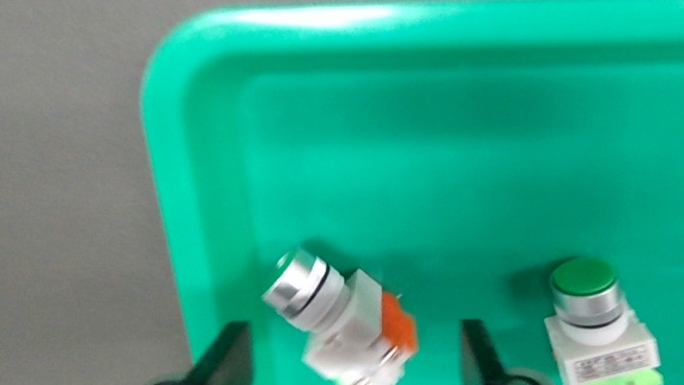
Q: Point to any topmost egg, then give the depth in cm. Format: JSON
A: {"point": null, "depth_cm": null}
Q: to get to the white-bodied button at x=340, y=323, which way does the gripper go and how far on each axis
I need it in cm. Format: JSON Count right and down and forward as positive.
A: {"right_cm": -0.7, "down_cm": -0.6, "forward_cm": 1.8}
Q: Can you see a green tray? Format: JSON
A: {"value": true}
